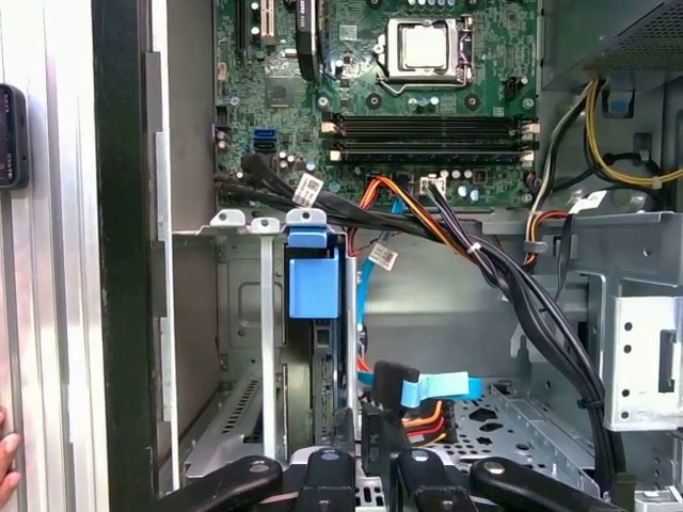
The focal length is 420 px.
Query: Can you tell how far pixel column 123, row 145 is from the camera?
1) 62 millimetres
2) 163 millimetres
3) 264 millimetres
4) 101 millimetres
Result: 2)
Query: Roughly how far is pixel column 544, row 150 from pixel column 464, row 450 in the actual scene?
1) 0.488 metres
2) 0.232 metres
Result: 2)
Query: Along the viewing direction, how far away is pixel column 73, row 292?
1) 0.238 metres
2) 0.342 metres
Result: 2)
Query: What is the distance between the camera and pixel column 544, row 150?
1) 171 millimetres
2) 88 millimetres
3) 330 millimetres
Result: 3)
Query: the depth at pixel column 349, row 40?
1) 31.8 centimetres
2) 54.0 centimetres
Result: 1)
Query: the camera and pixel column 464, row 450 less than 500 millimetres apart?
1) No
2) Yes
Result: 2)
